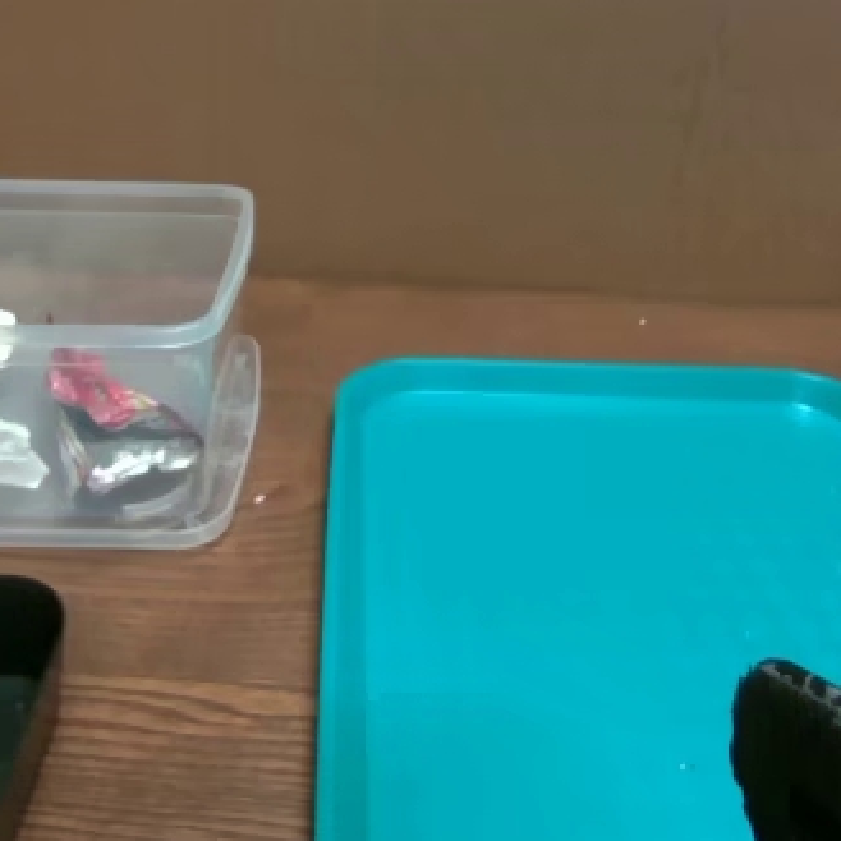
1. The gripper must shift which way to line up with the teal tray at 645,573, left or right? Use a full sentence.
To reach the teal tray at 645,573, the hand has to go right.
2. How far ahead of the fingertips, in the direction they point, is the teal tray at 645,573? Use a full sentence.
Measured along the approach axis, the fingertips are short of the teal tray at 645,573 by 21.5 cm.
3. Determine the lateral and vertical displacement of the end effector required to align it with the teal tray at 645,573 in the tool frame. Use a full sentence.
To line the gripper up with the teal tray at 645,573 in its own frame, it should move 12.9 cm right and 15.0 cm down.
